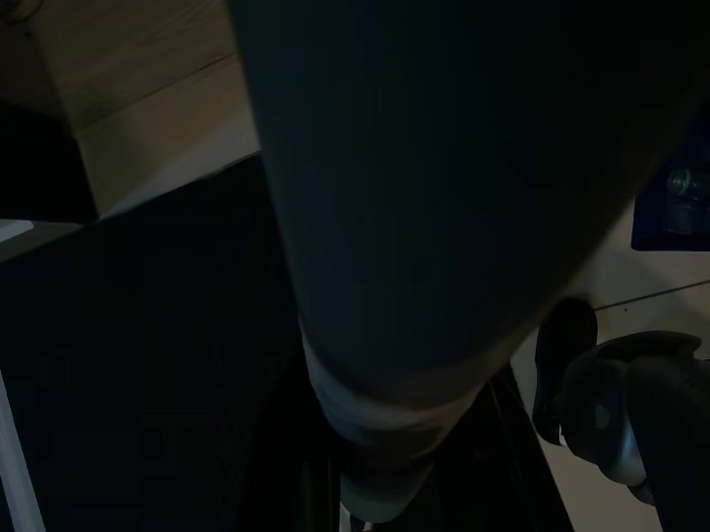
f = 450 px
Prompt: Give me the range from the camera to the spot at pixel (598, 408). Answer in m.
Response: It's about 0.281 m away.

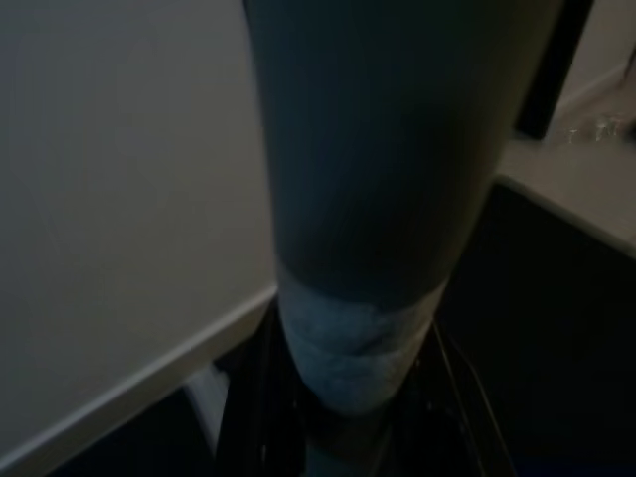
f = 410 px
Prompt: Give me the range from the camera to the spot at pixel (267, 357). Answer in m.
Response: It's about 0.069 m away.

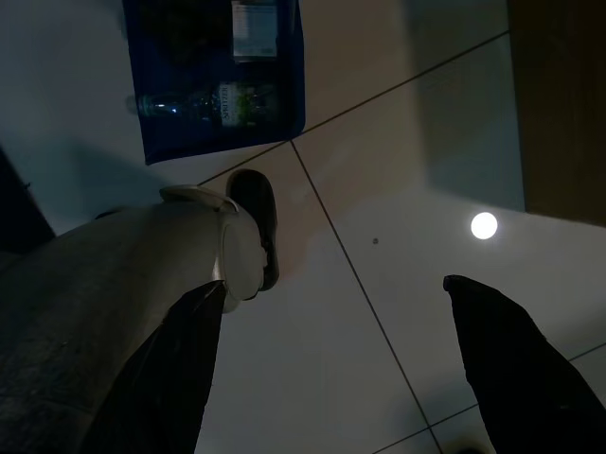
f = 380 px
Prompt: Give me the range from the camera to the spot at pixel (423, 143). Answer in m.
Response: It's about 0.595 m away.

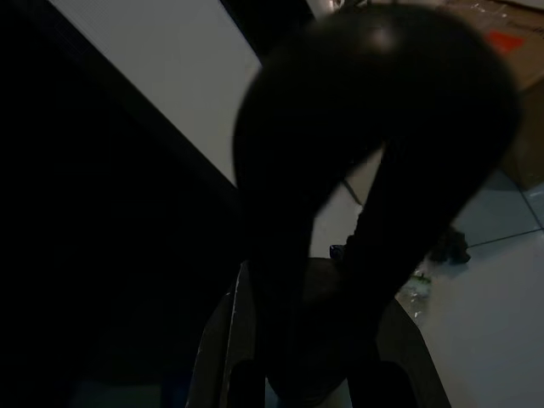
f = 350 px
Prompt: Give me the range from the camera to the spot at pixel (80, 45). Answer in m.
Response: It's about 0.316 m away.

